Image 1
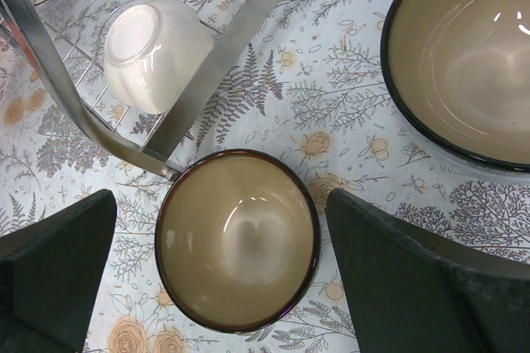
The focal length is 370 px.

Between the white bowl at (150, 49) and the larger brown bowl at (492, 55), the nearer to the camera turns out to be the larger brown bowl.
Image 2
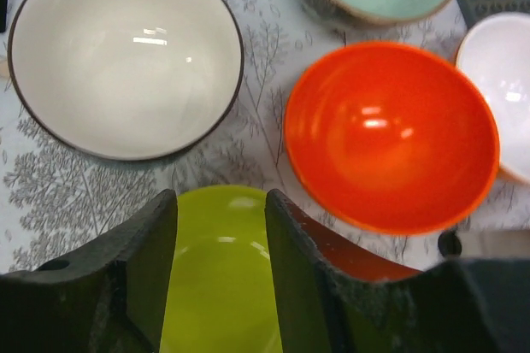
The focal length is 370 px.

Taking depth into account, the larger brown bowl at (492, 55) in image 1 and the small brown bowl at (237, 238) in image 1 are 200 mm apart.
